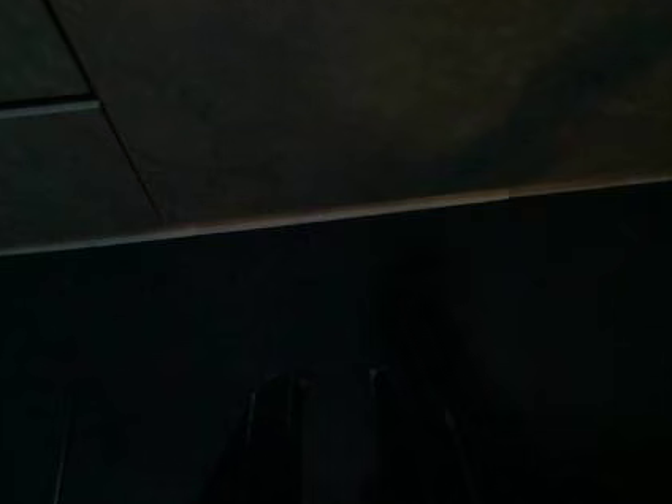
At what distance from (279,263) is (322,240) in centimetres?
5.4

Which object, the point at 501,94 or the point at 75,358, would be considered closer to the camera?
the point at 501,94

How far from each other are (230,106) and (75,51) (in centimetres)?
11.2

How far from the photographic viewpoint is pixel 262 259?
0.698 m

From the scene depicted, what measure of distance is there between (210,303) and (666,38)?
471mm

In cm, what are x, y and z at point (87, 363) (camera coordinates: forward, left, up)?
(65.9, 26.0, -11.7)

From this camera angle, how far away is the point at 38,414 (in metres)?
0.641

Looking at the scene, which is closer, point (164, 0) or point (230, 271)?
point (164, 0)

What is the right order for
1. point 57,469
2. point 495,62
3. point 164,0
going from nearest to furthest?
point 164,0 < point 495,62 < point 57,469

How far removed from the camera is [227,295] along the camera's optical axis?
68.6 cm

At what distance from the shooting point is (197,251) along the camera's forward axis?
695mm

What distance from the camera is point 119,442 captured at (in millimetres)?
639

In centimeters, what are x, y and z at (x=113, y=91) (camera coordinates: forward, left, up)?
(39.6, 13.8, 10.0)

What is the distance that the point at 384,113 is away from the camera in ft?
1.545

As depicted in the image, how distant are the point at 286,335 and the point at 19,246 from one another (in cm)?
29.6

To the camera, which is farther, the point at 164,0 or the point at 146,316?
the point at 146,316

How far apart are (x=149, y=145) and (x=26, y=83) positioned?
4.54 inches

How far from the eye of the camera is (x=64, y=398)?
2.124 ft

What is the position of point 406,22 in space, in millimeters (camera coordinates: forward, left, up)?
(371, -40, 129)

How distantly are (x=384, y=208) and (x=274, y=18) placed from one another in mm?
386

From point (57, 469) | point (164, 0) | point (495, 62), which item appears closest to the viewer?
point (164, 0)

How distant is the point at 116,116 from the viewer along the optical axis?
42.7cm

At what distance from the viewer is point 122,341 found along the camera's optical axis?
66.7 centimetres
